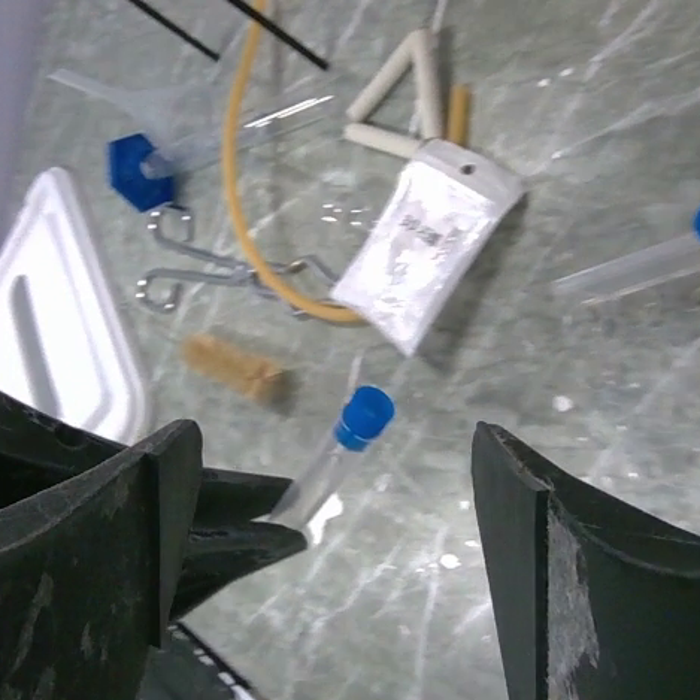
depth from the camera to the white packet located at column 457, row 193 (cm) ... 30
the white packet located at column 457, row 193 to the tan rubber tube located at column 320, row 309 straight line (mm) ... 103
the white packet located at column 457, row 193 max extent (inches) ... 4
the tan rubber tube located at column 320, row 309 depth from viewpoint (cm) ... 36
